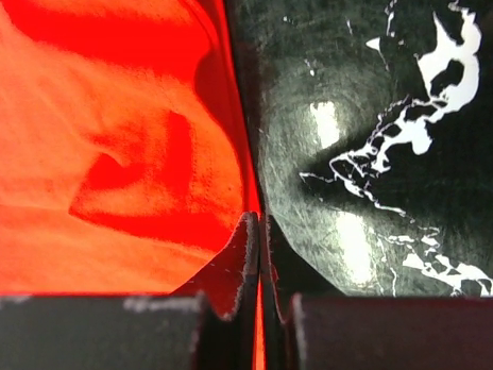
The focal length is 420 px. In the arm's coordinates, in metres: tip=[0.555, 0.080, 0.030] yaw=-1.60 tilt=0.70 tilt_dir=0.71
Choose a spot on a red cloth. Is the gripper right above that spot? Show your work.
Red cloth: pixel (85, 163)
Where the gripper would land: (281, 203)
Offset right in the image ≈ -0.108 m
Offset up in the image ≈ -0.001 m
Image right, in the arm's axes = (cos(yaw), sin(yaw)) = (cos(-1.60), sin(-1.60)) = (-0.029, -1.000)
Image up, in the arm's axes = (-sin(yaw), cos(yaw)) = (1.000, -0.029)
Move = offset right · image right + offset up · image up = -0.108 · (-0.029, -1.000) + (-0.001) · (1.000, -0.029) = (0.002, 0.108) m
New position = tip + move = (0.555, 0.080) + (0.002, 0.108) = (0.557, 0.188) m
Length of the move = √(0.002² + 0.108²) = 0.108 m
Lined up (within 0.02 m)? 0.108 ≥ 0.02, so no
